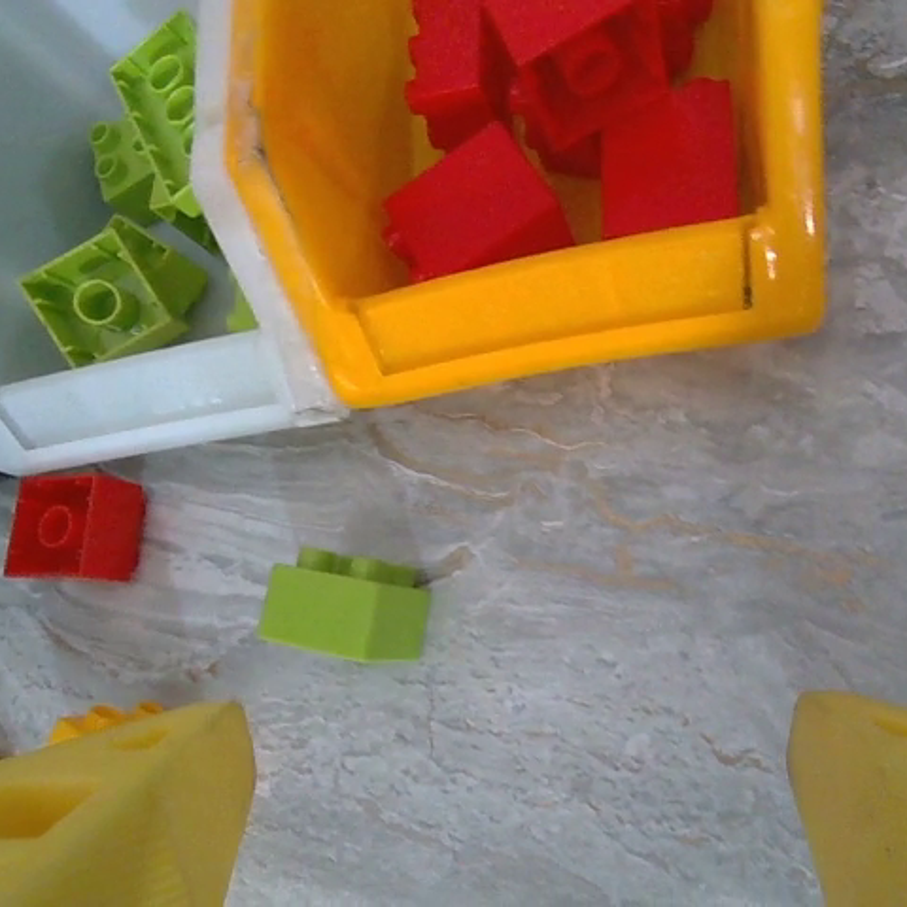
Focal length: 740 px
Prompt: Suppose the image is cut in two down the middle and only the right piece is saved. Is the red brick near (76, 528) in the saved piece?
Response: no

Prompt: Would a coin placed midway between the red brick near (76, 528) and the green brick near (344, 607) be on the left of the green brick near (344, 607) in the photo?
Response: yes

